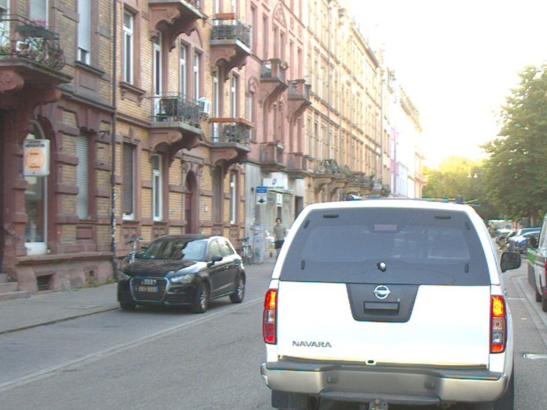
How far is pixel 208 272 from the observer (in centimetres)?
1838

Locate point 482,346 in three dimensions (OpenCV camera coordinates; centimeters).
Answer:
(139, 90, 634)

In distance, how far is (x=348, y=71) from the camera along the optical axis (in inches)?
2786

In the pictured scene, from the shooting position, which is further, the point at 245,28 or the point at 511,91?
the point at 511,91

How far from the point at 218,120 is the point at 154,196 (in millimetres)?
6130

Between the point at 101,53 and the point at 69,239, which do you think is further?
the point at 101,53

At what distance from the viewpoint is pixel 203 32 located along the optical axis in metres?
34.5

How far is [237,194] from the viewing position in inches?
1551

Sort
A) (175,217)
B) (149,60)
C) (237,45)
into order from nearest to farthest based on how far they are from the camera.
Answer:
(149,60)
(175,217)
(237,45)

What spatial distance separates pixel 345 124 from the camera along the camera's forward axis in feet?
228

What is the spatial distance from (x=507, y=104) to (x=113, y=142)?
46.3 metres

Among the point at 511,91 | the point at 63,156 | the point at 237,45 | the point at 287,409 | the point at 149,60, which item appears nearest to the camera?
the point at 287,409

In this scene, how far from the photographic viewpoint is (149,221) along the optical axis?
28.7 meters

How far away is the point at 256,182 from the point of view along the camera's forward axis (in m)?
40.8

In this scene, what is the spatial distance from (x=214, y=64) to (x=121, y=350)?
23.6m

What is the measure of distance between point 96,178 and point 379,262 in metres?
19.4

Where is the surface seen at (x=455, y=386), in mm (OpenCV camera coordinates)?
(1205, 1144, 6298)

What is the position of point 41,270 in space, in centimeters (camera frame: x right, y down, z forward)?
(-519, 140, 2142)

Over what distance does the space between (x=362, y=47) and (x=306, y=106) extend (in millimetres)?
29935

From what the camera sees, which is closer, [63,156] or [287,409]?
[287,409]

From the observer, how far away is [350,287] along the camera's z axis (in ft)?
21.5

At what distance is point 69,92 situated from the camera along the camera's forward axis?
22.7 m

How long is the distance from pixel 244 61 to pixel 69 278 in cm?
1634
